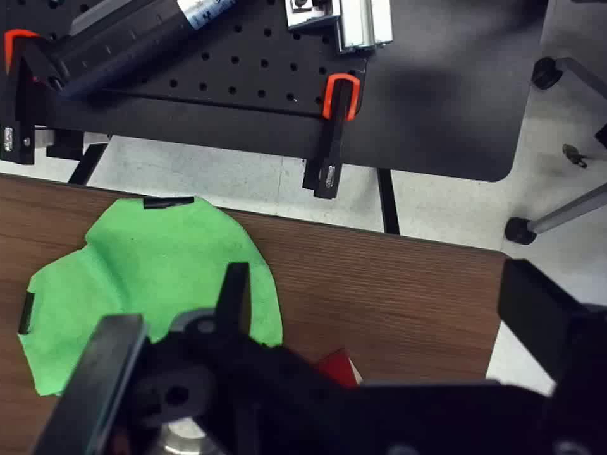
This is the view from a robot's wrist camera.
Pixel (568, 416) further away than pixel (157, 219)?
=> No.
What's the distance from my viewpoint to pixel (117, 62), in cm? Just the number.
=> 38.0
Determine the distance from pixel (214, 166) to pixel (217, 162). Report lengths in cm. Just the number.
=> 1.2
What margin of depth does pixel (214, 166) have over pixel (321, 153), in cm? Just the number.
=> 67.0
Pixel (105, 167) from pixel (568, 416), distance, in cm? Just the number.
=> 115.6
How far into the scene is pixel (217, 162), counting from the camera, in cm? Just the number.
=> 110.4
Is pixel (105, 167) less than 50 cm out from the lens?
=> No.
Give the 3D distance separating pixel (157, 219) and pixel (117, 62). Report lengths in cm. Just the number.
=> 14.8
